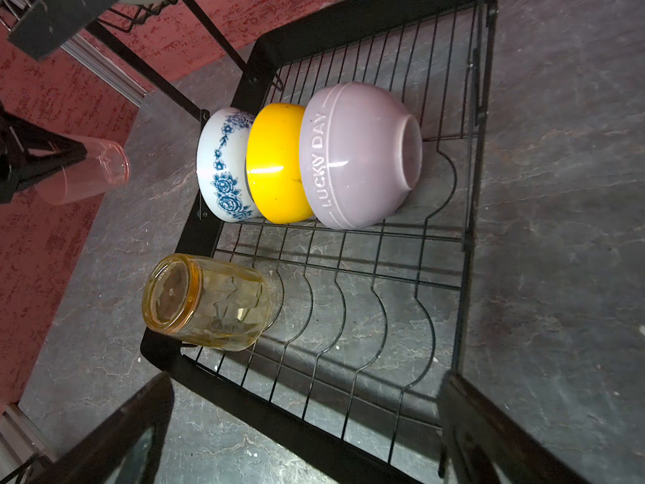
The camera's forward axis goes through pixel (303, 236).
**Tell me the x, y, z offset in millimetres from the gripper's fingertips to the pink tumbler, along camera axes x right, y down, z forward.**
[-275, -118, 256]

